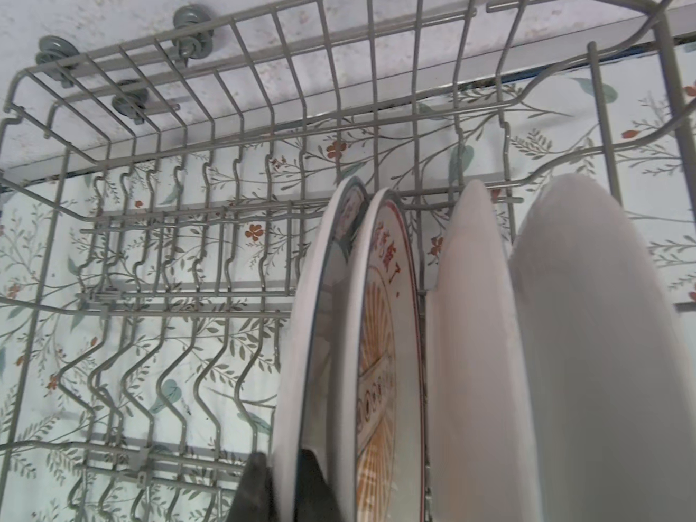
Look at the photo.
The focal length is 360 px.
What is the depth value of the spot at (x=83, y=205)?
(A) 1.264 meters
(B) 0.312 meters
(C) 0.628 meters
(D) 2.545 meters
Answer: B
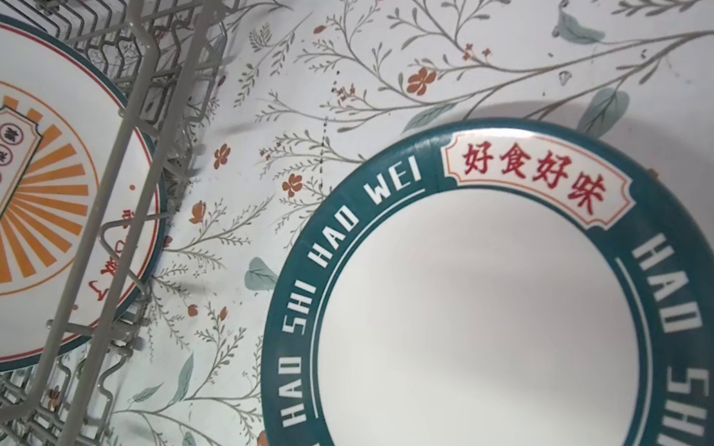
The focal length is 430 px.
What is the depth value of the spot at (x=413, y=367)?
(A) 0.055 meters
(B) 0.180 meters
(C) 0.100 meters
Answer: B
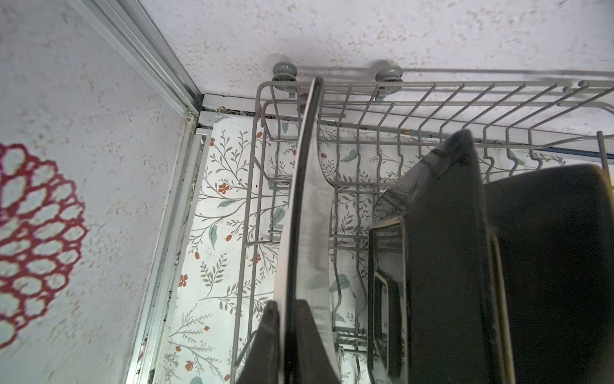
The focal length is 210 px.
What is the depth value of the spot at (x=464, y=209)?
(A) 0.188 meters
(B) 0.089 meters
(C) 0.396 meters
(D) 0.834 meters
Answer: B
